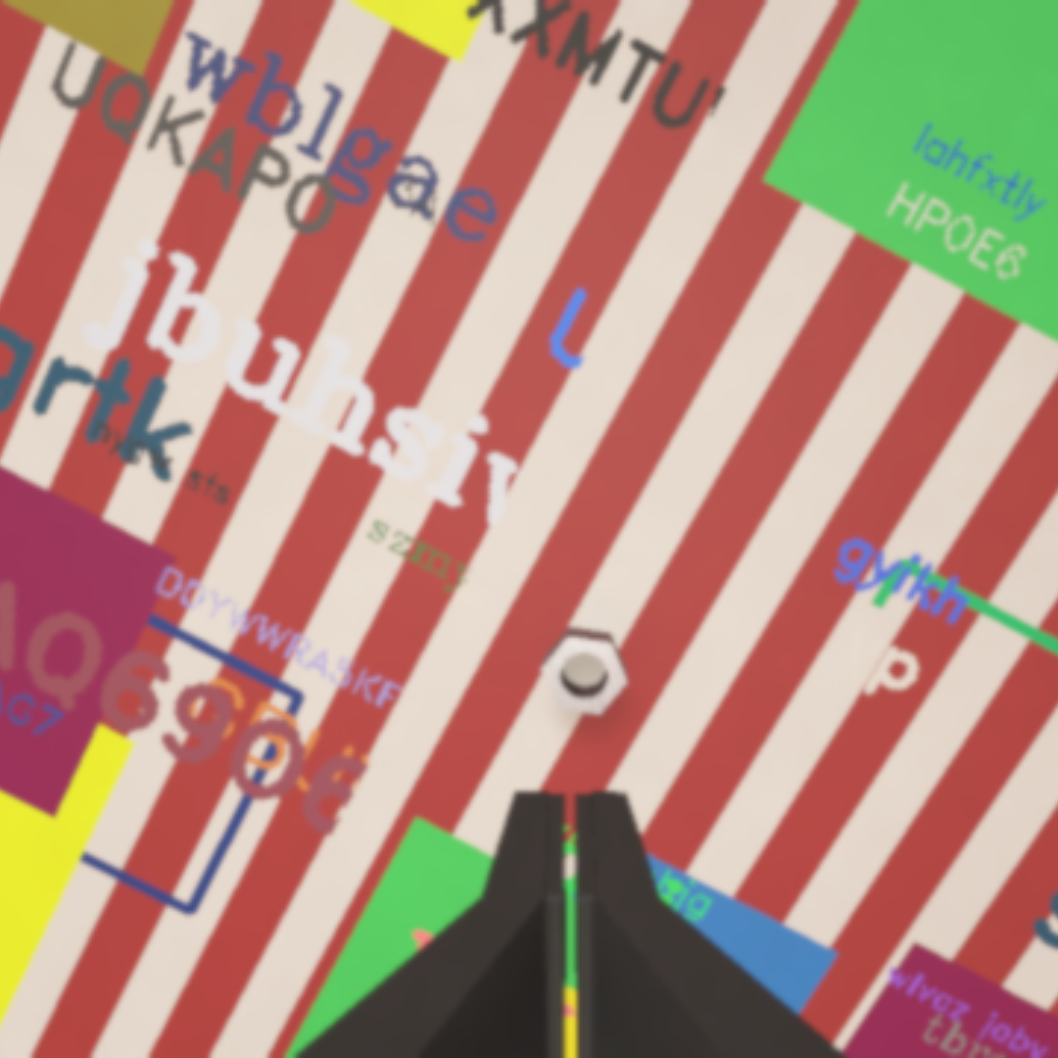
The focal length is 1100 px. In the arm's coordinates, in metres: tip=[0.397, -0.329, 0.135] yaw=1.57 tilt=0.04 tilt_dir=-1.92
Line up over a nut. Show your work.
Nut: pixel (583, 695)
Spot straight below the gripper: (587, 606)
Offset right in the image: about -0.001 m
Offset up in the image: about -0.019 m
Image right, in the arm's axes = (cos(yaw), sin(yaw)) = (cos(1.57), sin(1.57)) = (0.001, 1.000)
Image up, in the arm's axes = (-sin(yaw), cos(yaw)) = (-1.000, 0.001)
Move = offset right * image right + offset up * image up = -0.001 * (0.001, 1.000) + (-0.019) * (-1.000, 0.001) = (0.019, -0.001) m
New position = tip + move = (0.397, -0.329) + (0.019, -0.001) = (0.416, -0.330) m
Length of the move = sqrt(0.019^2 + (-0.001)^2) = 0.019 m
Lined up before the move (within 0.02 m)? 0.019 < 0.02, so yes
